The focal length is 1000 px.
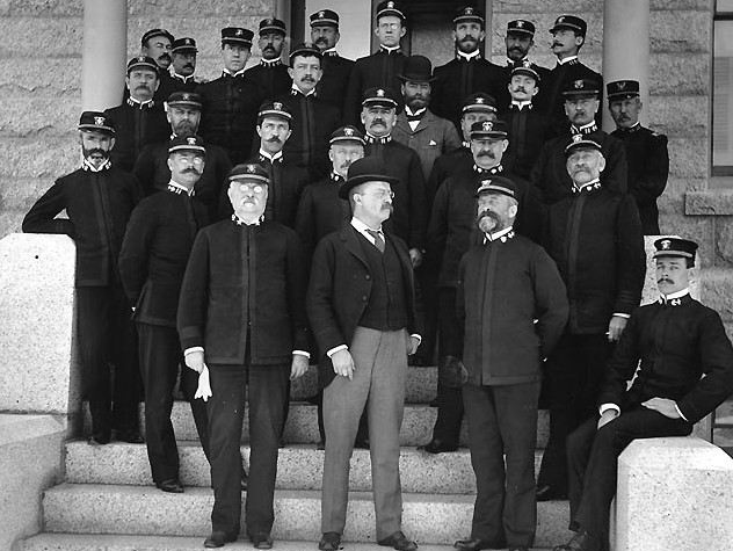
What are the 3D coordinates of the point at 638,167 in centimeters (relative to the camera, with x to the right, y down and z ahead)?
(191, -76, 702)

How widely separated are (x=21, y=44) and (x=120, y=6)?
5.50 ft

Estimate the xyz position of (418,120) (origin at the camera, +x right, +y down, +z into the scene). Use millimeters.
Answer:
(365, -1100, 7076)

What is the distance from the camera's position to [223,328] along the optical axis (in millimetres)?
5560

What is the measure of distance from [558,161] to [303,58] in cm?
200

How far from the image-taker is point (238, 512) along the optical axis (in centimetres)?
555

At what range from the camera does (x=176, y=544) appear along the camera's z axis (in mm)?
5542

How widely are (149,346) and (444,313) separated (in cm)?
182

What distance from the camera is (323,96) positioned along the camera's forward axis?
25.3 ft

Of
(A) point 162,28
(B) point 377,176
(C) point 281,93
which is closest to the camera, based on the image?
(B) point 377,176

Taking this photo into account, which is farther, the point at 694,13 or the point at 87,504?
the point at 694,13

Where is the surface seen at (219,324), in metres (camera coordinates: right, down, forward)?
(-0.82, 0.27, 5.57)

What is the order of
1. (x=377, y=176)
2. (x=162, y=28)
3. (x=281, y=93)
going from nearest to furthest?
1. (x=377, y=176)
2. (x=281, y=93)
3. (x=162, y=28)

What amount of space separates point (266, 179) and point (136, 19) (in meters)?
4.37

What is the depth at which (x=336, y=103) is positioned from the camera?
25.6 feet

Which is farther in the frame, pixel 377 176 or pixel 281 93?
pixel 281 93

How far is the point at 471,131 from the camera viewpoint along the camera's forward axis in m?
6.29

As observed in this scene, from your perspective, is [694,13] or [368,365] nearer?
[368,365]

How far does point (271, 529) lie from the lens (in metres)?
5.69

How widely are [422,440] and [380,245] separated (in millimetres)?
1418

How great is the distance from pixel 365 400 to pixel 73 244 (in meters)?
2.19

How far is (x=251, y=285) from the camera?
5.64 m

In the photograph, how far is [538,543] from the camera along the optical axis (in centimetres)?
560
